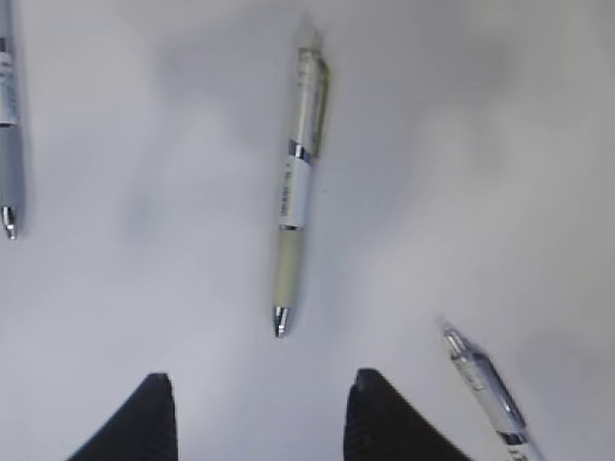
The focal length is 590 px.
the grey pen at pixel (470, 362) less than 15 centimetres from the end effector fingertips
no
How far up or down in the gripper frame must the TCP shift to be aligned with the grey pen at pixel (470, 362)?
8.8 centimetres down
